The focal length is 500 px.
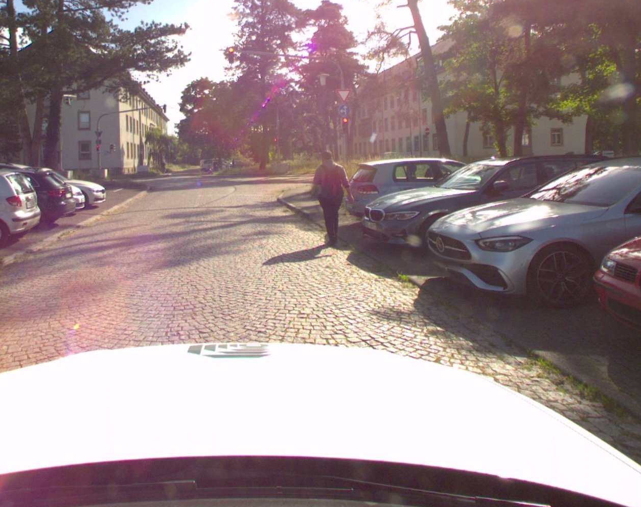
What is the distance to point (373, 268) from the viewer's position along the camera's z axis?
7.56m

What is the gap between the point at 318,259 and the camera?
7.87 m

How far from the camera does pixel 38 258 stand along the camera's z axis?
25.0ft

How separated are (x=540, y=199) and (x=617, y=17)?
7.35 metres

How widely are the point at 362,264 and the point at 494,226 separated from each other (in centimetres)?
240

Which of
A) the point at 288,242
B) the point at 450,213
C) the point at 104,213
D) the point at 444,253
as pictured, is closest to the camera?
the point at 444,253

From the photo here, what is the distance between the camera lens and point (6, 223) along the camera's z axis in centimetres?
850

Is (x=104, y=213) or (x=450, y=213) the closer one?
(x=450, y=213)

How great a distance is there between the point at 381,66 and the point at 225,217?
65.7ft

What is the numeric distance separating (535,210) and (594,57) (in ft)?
75.3

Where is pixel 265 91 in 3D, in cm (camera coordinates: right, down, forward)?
(-617, -1757, 5307)

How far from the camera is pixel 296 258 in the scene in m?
7.82

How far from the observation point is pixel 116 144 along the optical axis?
53340 mm

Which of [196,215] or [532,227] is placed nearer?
[532,227]

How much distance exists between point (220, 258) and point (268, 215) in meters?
6.00

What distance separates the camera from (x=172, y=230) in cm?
1061

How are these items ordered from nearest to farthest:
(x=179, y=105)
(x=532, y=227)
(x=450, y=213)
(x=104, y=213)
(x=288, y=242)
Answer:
1. (x=532, y=227)
2. (x=450, y=213)
3. (x=288, y=242)
4. (x=104, y=213)
5. (x=179, y=105)

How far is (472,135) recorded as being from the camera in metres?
62.5

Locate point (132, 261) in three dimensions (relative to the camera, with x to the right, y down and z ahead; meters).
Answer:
(-2.91, 0.16, 7.38)

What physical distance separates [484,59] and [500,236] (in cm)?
3236

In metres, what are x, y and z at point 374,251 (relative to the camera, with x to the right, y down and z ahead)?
(0.80, -0.06, 8.61)

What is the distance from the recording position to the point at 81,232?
11.0m
